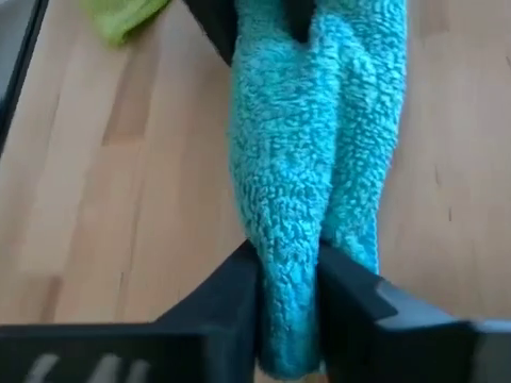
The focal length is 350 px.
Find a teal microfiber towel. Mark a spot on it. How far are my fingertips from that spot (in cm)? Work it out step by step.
Where the fingertips would meet: at (285, 251), depth ~ 10.9 cm
Teal microfiber towel: at (318, 89), depth ~ 9.4 cm
Forward = object depth - fingertip depth = 9.4 - 10.9 = -1.5 cm
Right of the fingertips ~ 0.8 cm
Down from the fingertips ~ -4.7 cm
Straight-line distance = sqrt(forward**2 + right**2 + down**2) = sqrt((-1.5)**2 + 0.8**2 + (-4.7)**2) = 5.0 cm
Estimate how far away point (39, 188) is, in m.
0.170
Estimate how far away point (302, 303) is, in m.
0.077
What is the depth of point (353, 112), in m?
0.094
